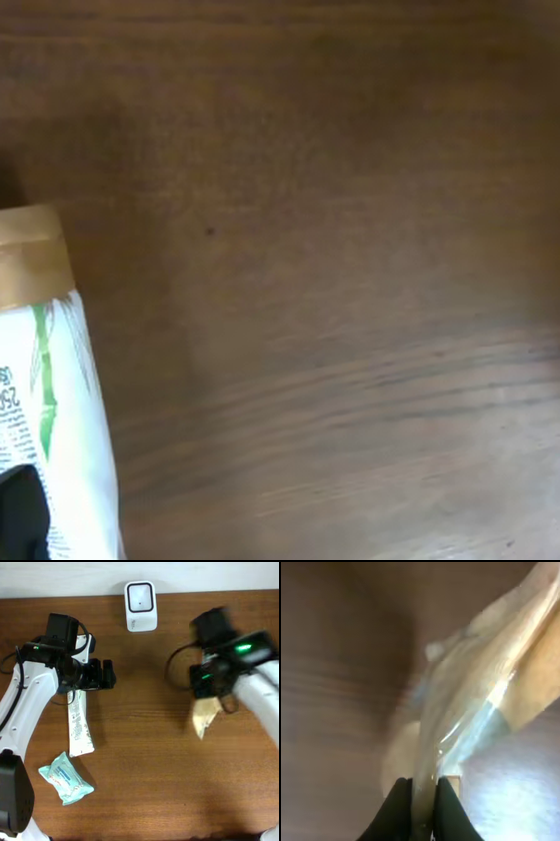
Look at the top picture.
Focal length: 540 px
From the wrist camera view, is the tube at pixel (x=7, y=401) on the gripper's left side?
yes

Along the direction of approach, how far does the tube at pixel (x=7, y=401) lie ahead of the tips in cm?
approx. 4.8 cm

